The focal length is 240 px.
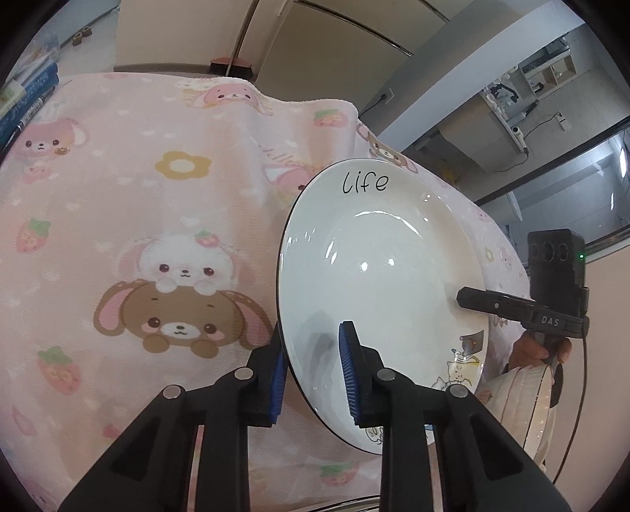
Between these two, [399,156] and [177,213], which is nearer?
[177,213]

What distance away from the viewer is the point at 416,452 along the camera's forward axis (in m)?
0.044

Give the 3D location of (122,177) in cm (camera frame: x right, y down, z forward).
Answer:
(-11.5, -5.3, 10.3)

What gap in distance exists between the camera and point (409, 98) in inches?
38.96

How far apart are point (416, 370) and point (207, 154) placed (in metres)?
0.209

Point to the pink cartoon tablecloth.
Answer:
[129, 219]

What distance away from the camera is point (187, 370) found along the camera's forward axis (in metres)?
0.097

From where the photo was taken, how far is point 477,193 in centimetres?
177.2

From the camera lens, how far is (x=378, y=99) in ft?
3.952

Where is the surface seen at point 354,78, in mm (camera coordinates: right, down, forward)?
(163, -779, 778)

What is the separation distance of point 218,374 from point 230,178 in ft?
0.368

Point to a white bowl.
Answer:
(523, 397)

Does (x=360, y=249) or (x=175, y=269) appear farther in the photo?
(x=360, y=249)

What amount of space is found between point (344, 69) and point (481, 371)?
1051 mm

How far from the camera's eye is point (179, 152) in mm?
125

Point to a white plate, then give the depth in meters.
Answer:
(377, 267), 0.166 meters

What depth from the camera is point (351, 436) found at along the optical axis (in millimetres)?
94

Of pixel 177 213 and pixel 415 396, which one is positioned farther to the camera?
pixel 177 213

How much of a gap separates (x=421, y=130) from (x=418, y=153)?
0.643 m

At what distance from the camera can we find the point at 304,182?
0.531ft
